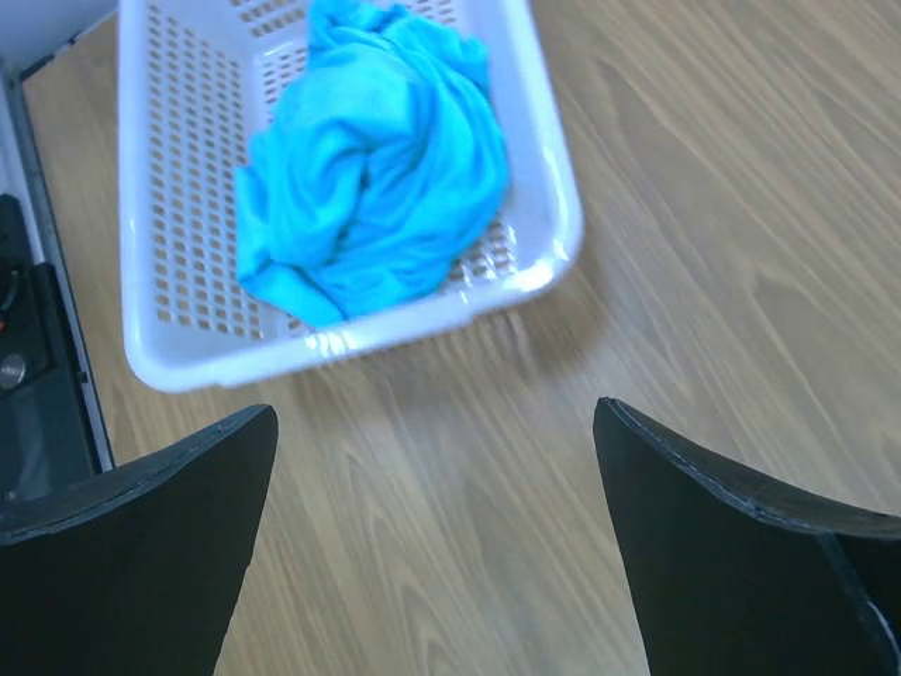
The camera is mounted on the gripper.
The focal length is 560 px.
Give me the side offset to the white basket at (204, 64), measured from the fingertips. Roughly 18.7 cm to the left for the white basket.
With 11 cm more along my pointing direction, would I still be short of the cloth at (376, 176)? yes
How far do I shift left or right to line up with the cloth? 4.1 cm to the left, approximately.
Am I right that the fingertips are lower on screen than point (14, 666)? No.
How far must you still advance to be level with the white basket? Approx. 36.2 cm.
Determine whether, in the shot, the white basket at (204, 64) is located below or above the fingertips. The white basket at (204, 64) appears above the fingertips in the shot.
